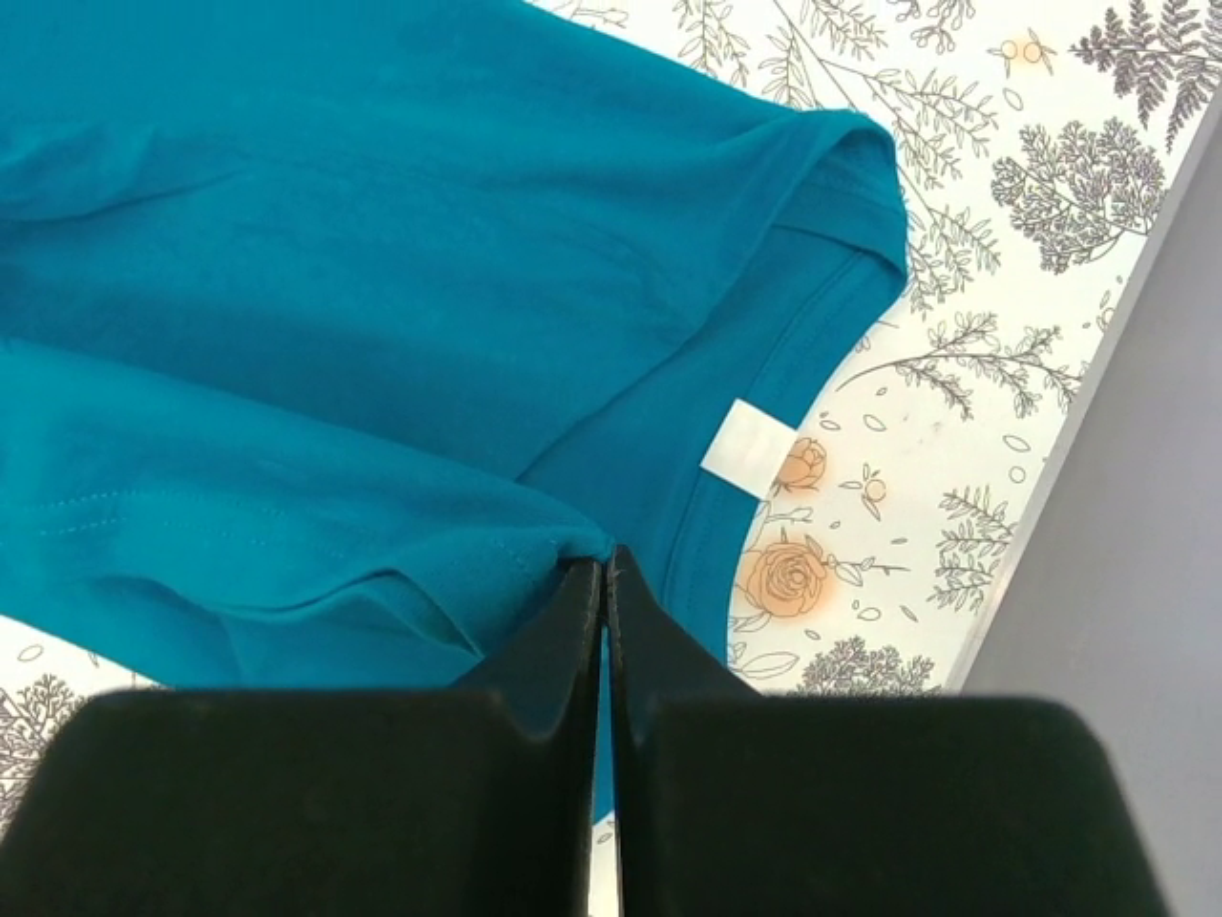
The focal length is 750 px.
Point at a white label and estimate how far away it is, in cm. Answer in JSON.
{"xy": [749, 449], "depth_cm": 24.6}
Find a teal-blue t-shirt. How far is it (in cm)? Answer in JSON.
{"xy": [396, 297], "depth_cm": 22.9}
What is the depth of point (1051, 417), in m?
0.270
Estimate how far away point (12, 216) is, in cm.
21.1
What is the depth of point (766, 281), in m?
0.243
